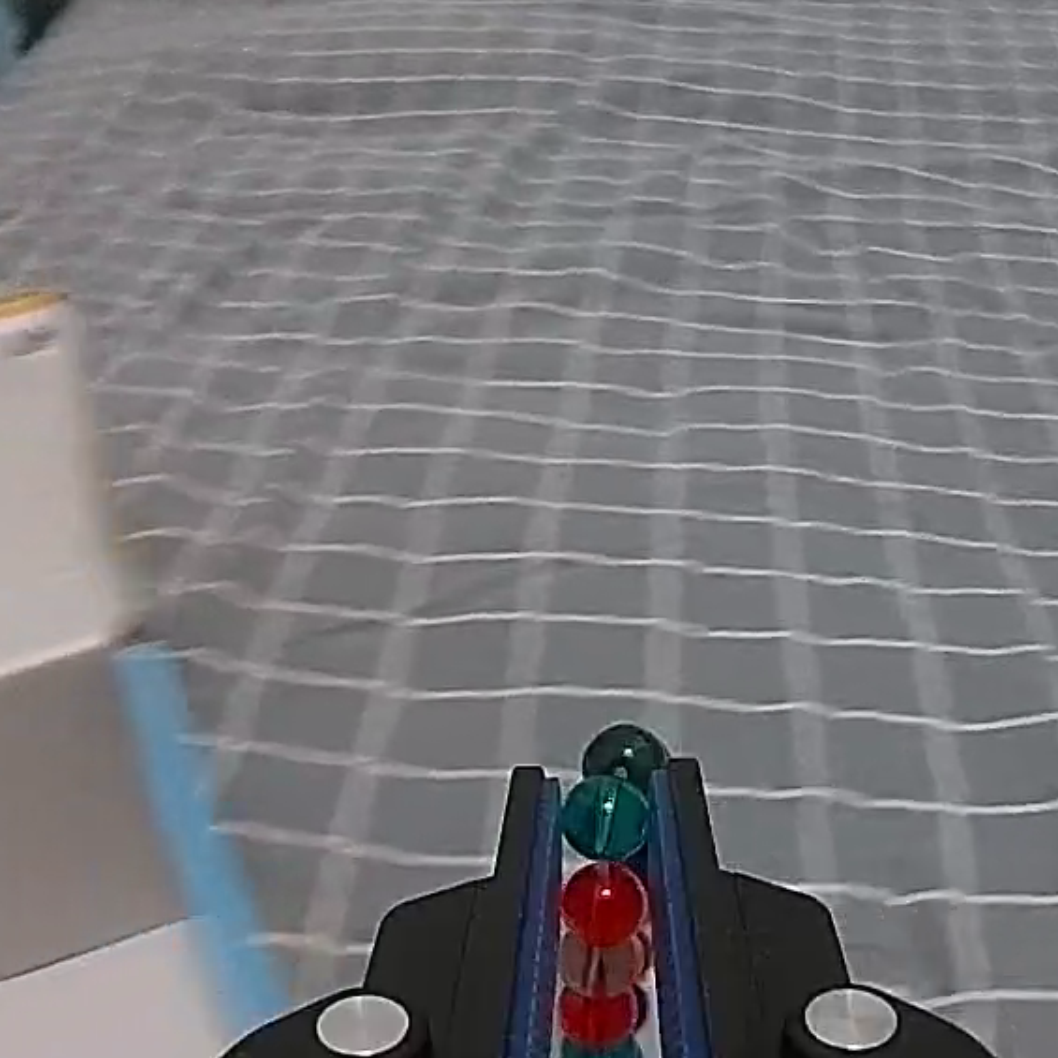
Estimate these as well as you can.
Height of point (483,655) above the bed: 0.0 centimetres
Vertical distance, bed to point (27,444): 4.4 centimetres
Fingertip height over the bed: 19.4 centimetres
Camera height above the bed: 30.4 centimetres
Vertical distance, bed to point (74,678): 11.2 centimetres
